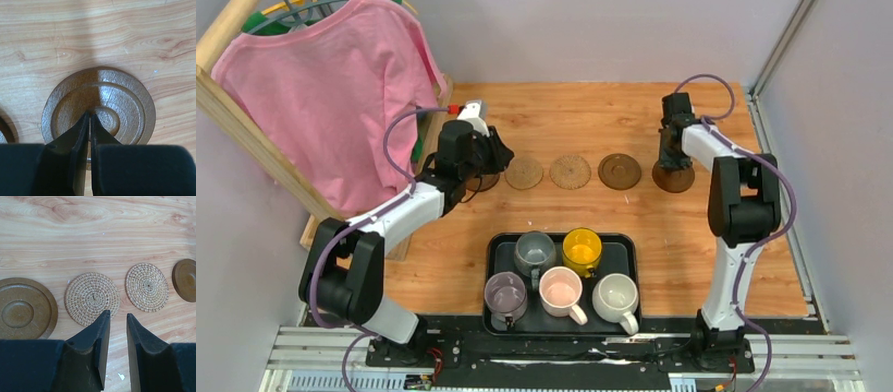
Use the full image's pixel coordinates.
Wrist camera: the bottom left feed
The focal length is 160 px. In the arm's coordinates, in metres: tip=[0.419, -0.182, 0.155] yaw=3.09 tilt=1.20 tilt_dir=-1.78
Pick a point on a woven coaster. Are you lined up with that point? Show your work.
Woven coaster: at (92, 298)
Where the gripper would land if lowered vertically: (86, 327)
Error right in the picture: about 0.005 m
Error up in the picture: about 0.050 m
Picture right, in the arm's axes = (cos(yaw), sin(yaw)) = (cos(3.09), sin(3.09)) = (-0.999, 0.052)
Picture up, in the arm's axes = (-sin(yaw), cos(yaw)) = (-0.052, -0.999)
Move = error right * picture right + error up * picture up = 0.005 * (-0.999, 0.052) + 0.050 * (-0.052, -0.999) = (-0.008, -0.050) m
Goal = tip + move = (0.419, -0.182) + (-0.008, -0.050) = (0.411, -0.232) m
Length of the move = sqrt((-0.008)^2 + (-0.050)^2) = 0.051 m
Lined up (within 0.02 m)? 0.051 >= 0.02, so no
